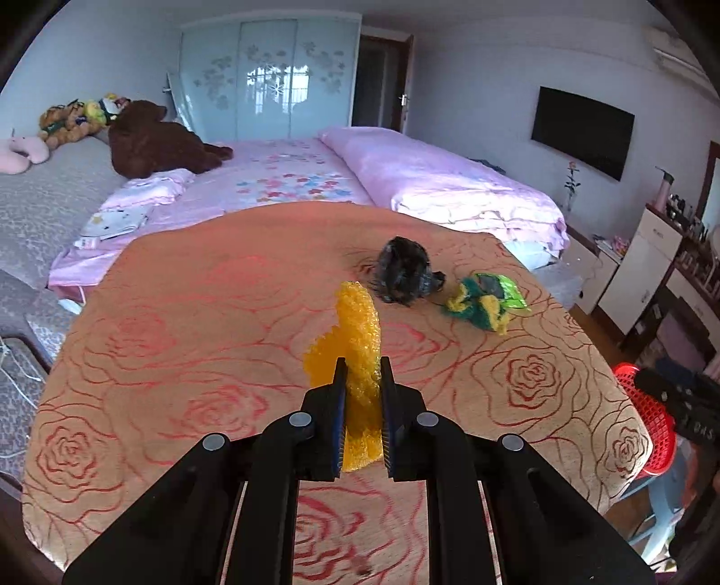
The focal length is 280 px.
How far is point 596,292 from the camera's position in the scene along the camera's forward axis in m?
1.20

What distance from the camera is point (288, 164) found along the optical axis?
122.3 cm

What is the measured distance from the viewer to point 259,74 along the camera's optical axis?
7.680 feet

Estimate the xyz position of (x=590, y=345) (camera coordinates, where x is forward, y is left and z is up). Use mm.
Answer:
(248, -281, -56)

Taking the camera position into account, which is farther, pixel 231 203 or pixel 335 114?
pixel 335 114

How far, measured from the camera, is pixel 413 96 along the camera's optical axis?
3.27 m

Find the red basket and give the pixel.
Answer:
(648,414)

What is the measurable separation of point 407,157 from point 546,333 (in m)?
0.90

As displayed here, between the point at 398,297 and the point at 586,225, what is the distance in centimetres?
197.9

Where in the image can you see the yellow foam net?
[358,328]

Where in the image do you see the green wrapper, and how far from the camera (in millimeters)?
(504,292), 270 millimeters

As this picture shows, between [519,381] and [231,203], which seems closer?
[519,381]

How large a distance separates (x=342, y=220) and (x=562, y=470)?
0.42m

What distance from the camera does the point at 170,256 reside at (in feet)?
0.95

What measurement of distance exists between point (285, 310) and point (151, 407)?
0.14m

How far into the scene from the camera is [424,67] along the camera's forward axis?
2.79 metres

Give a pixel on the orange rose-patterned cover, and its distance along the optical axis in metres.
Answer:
(180, 351), 0.190 metres

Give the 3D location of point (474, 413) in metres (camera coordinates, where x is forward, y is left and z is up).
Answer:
(0.182, -0.085, -0.084)

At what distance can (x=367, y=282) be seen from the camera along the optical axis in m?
0.29

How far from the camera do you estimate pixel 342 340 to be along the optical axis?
0.12m

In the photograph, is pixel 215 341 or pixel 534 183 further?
pixel 534 183
